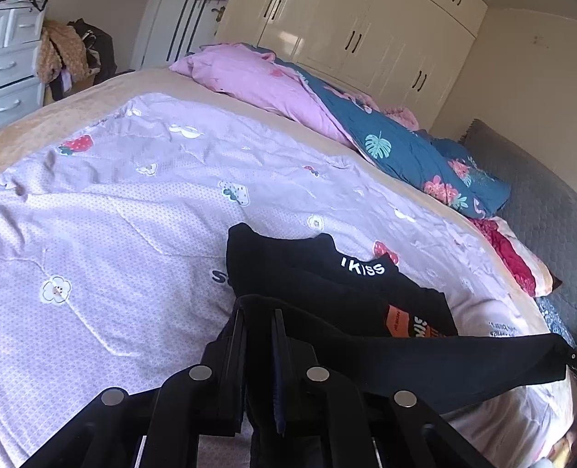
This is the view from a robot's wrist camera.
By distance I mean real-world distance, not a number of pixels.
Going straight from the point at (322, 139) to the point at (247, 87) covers 0.383 m.
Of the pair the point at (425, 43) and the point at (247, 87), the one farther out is the point at (425, 43).
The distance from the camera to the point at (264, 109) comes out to 1.113 m.
